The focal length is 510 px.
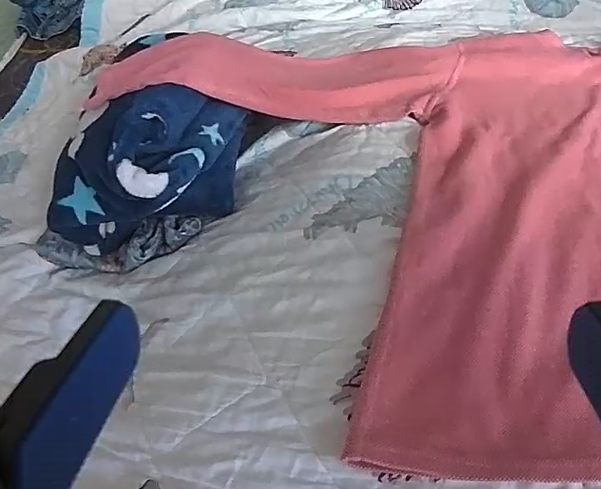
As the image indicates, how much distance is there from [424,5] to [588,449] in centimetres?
76.4

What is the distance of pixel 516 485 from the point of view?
221mm

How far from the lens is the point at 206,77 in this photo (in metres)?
0.455

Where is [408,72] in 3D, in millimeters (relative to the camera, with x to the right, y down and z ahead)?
(107, -170, 480)

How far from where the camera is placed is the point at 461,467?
233mm

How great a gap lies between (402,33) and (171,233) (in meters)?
0.389

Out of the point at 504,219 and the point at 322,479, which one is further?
the point at 504,219

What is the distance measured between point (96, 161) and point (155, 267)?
11.0 centimetres

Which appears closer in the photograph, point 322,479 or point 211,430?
point 322,479

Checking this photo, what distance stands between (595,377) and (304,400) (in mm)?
211

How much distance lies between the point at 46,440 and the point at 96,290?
1.433ft

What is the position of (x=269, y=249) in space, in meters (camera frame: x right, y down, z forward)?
(-0.024, 0.004, 0.394)

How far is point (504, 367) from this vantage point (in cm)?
26.4

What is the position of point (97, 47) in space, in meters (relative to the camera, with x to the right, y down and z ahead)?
(-0.379, -0.342, 0.832)

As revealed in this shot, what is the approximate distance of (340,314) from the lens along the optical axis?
32.3cm

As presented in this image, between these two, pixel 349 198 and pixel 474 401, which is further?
pixel 349 198

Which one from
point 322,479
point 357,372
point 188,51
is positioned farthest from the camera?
point 188,51

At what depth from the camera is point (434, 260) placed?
0.326 meters

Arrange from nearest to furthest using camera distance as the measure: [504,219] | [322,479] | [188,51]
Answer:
1. [322,479]
2. [504,219]
3. [188,51]

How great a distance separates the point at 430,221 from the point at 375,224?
42 millimetres

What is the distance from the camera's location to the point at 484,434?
242 mm

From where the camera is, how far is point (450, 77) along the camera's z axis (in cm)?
47.1

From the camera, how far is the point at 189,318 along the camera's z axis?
37.9 cm
